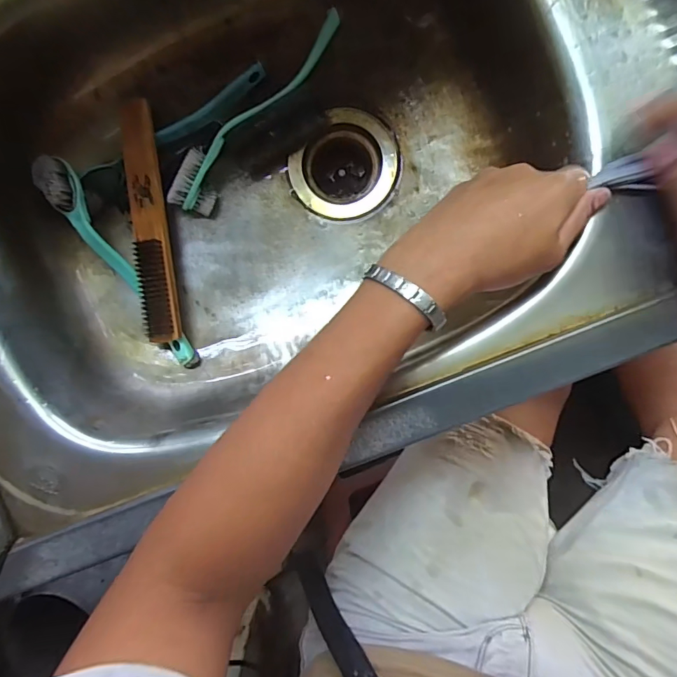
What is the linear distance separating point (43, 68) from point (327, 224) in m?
0.286

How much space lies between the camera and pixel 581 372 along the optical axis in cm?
31.1

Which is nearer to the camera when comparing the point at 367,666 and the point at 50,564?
the point at 50,564

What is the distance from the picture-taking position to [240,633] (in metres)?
0.807

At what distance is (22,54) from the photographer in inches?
13.78

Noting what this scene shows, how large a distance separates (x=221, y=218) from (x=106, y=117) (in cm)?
14.6

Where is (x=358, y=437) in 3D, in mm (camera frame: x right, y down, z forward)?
(13, 68, 313)

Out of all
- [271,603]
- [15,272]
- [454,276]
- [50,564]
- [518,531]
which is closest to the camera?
[454,276]

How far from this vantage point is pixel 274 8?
40.6 cm

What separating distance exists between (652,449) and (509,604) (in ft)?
0.807

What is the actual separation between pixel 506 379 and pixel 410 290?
110 millimetres

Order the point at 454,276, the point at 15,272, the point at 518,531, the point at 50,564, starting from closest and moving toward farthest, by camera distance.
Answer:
the point at 454,276 → the point at 50,564 → the point at 15,272 → the point at 518,531

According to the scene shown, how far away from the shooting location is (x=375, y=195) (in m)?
0.442

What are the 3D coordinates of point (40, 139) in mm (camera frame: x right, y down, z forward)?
(-271, -181, 383)

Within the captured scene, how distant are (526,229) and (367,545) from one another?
13.29 inches

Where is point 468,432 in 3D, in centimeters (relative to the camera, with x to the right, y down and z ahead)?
(13.2, 9.5, 47.4)

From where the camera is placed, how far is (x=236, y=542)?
0.251m

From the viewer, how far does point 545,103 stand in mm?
344

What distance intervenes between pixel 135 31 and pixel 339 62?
0.193 meters

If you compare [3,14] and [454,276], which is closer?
[454,276]

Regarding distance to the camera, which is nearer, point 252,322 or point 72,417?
point 72,417

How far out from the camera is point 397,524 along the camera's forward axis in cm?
44.7

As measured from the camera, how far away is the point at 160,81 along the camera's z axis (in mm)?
432
